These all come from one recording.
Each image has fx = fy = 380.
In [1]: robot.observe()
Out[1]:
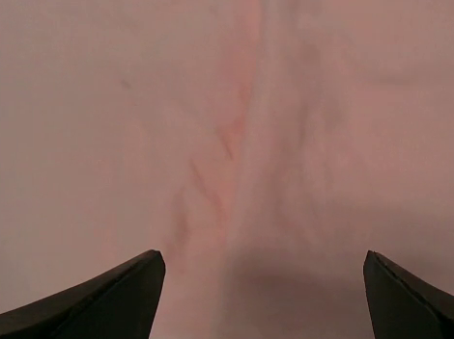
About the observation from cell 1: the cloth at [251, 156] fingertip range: 0.11 metres
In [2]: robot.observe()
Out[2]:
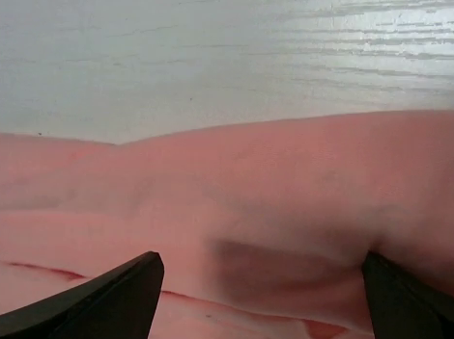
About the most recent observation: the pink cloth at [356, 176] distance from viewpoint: 0.13 metres
